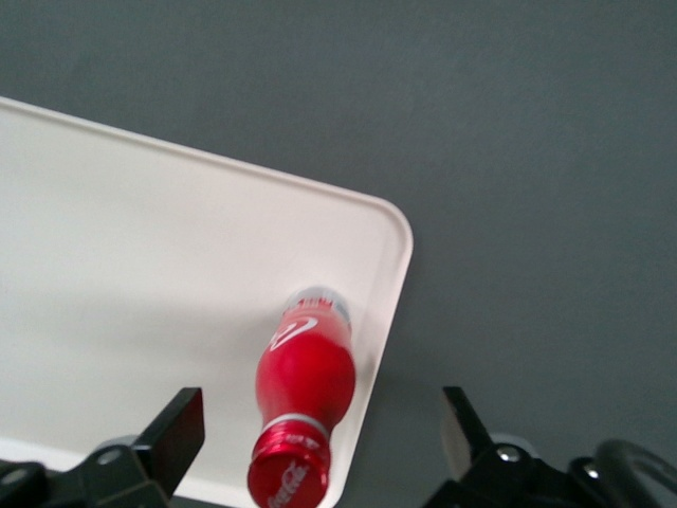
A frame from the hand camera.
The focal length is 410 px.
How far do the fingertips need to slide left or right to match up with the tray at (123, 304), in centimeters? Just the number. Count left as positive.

+14.6

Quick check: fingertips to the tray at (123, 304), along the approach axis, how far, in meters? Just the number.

0.131

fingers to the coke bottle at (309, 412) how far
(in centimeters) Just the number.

0.9

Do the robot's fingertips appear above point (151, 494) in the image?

yes

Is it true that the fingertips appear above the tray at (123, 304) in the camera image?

no

